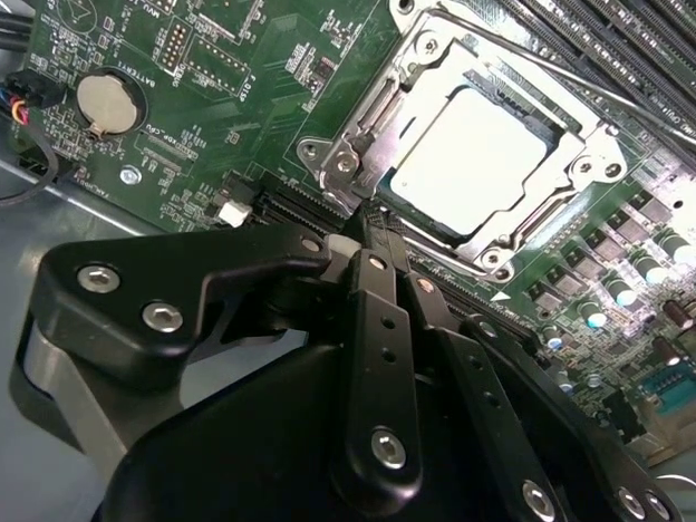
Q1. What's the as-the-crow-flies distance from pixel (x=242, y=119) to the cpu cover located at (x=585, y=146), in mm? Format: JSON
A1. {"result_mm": 117}

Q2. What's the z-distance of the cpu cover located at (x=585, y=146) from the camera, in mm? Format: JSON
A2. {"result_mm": 147}

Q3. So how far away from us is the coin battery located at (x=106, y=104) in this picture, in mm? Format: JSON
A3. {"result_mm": 146}

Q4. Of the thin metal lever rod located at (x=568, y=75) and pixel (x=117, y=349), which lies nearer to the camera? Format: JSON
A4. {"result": "pixel (x=117, y=349)"}

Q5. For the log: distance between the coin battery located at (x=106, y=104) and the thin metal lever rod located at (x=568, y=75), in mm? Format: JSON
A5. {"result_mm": 151}

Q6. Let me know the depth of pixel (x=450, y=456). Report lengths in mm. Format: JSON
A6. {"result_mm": 75}

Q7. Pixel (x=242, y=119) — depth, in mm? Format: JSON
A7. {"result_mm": 154}

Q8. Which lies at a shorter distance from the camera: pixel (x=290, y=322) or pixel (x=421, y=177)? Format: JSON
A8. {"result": "pixel (x=290, y=322)"}

